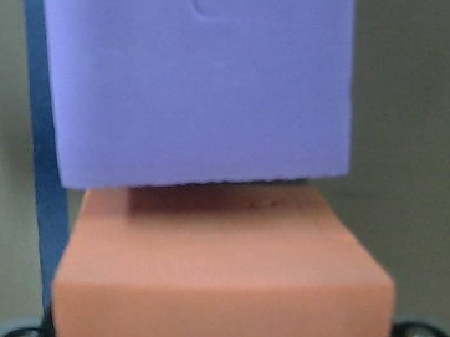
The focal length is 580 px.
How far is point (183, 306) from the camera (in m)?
0.11
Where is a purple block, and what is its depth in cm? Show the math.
Position in the image: (194, 16)
Endpoints: (46, 29), (354, 15)
Size in the image = sqrt((354 - 46)**2 + (29 - 15)**2) = 308 px
Real size ~ 5.6 cm
Depth = focal length * real size / size in the image = 580 * 5.6 / 308 = 10.5 cm
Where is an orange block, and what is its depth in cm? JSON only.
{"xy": [220, 301], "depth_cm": 10.6}
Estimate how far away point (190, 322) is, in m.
0.11
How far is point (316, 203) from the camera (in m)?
0.15
